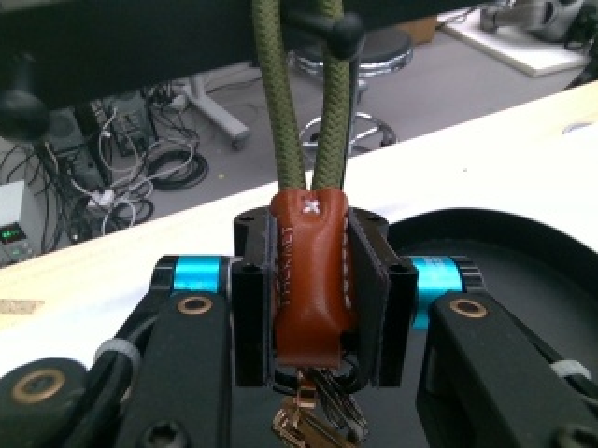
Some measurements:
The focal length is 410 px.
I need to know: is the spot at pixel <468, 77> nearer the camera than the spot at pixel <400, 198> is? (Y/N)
N

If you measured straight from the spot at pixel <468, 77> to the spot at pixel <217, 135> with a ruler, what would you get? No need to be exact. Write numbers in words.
one hundred twenty centimetres

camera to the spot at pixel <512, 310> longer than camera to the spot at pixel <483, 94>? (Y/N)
N

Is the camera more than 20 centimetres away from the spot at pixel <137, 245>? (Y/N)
Y

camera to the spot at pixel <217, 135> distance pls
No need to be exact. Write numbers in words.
one hundred sixty-six centimetres

